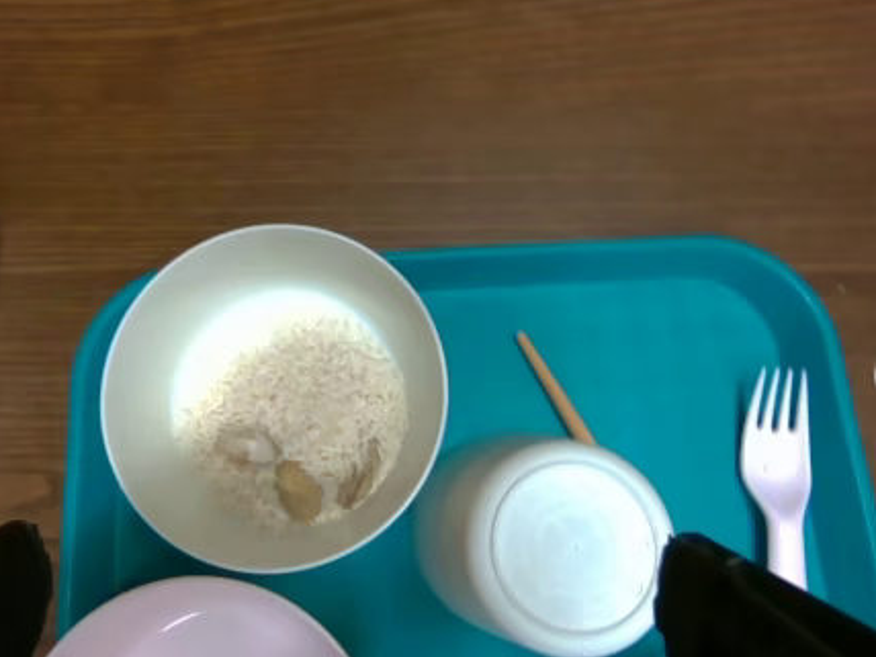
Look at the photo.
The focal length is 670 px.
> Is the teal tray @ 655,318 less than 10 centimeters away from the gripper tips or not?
no
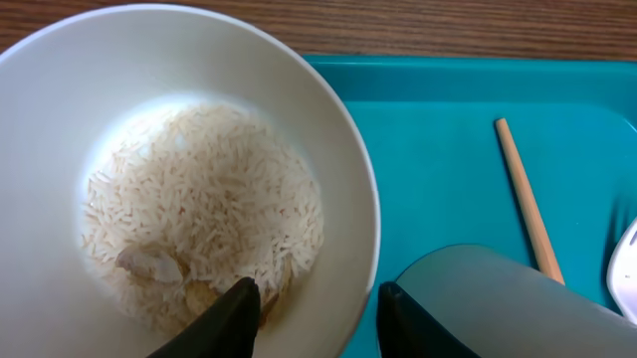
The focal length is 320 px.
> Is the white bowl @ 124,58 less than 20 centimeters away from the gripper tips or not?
yes
